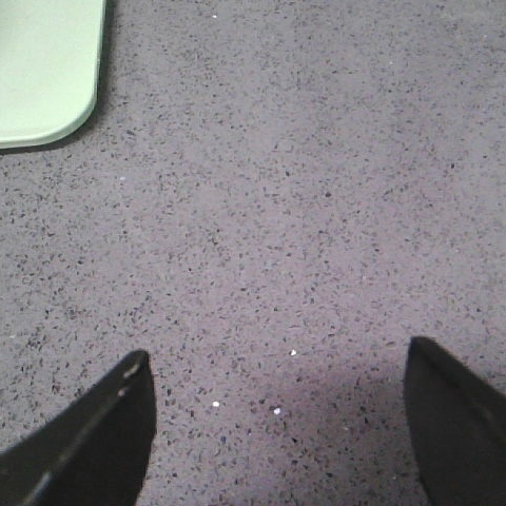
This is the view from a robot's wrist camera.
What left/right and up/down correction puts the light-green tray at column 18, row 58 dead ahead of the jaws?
Correction is 17.3 cm left and 6.2 cm up.

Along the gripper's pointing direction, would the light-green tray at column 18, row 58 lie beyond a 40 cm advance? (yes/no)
No

